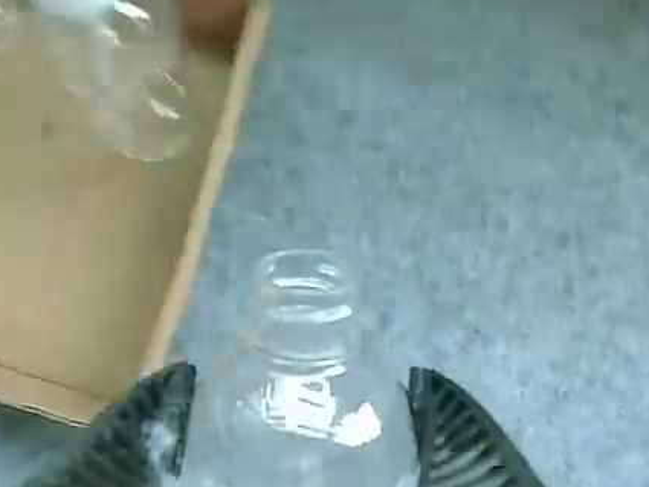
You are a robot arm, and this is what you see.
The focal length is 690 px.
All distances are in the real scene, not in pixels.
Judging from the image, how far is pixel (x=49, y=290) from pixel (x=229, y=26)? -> Approximately 11.9 cm
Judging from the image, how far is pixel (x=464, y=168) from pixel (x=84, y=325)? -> Approximately 16.1 cm
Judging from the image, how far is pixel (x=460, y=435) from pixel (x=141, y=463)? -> Approximately 4.7 cm
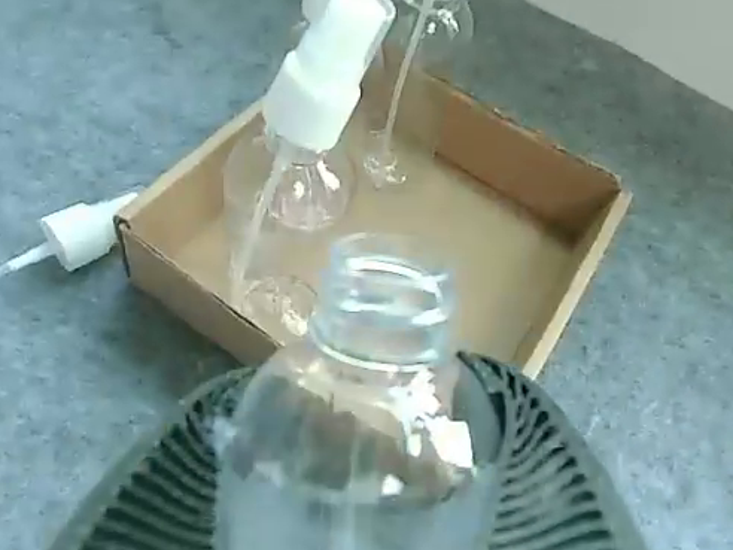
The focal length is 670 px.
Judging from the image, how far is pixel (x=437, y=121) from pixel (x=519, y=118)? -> Approximately 8.7 cm
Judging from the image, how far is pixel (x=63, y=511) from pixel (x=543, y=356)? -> Approximately 16.7 cm
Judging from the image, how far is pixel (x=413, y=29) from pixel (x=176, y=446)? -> Approximately 20.4 cm
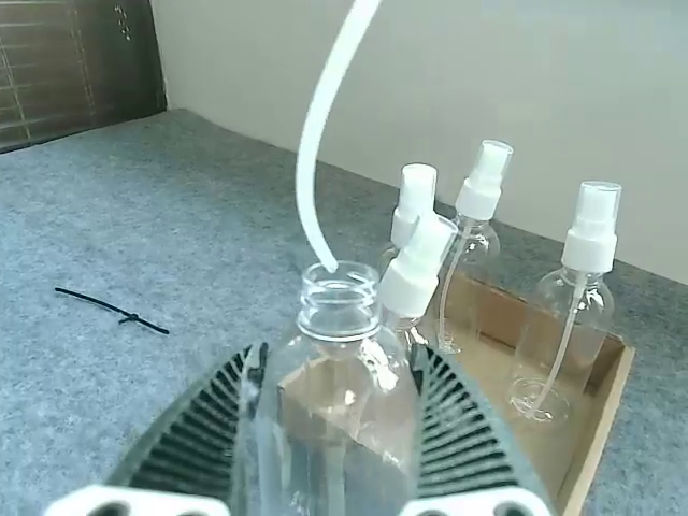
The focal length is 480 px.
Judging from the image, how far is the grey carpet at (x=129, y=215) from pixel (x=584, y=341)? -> Approximately 41.1 cm
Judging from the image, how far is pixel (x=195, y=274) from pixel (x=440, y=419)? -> Approximately 33.7 cm
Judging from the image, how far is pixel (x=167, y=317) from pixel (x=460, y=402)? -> Approximately 30.1 cm
